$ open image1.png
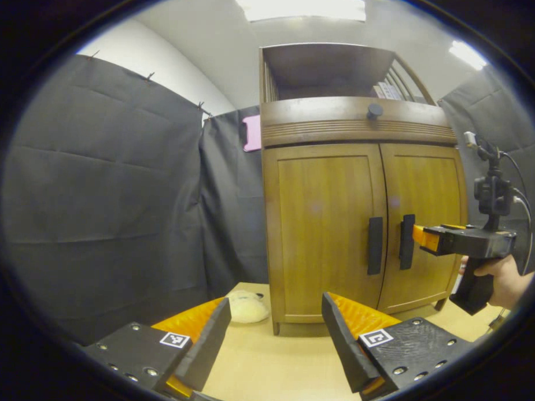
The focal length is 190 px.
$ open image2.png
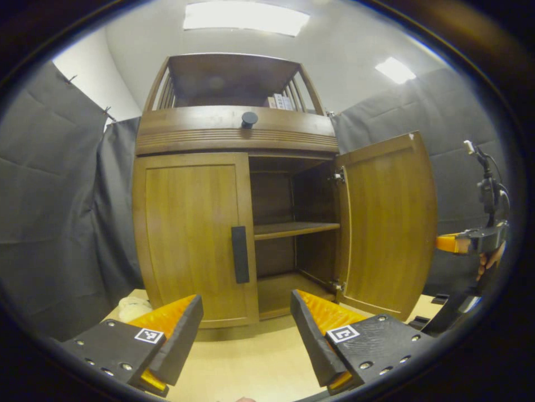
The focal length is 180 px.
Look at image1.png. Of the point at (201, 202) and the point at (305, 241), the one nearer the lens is the point at (305, 241).
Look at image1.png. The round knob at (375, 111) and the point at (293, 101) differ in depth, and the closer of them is the round knob at (375, 111).
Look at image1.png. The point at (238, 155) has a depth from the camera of 1.315 metres.
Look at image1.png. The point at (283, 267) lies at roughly 0.417 metres from the camera.
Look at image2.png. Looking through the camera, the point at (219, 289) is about 0.395 metres away.
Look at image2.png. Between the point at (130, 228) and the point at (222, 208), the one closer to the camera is the point at (222, 208).
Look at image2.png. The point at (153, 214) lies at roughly 0.354 metres from the camera.
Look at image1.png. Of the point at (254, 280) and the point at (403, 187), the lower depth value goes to the point at (403, 187).
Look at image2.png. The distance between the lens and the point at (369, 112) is 1.273 metres.
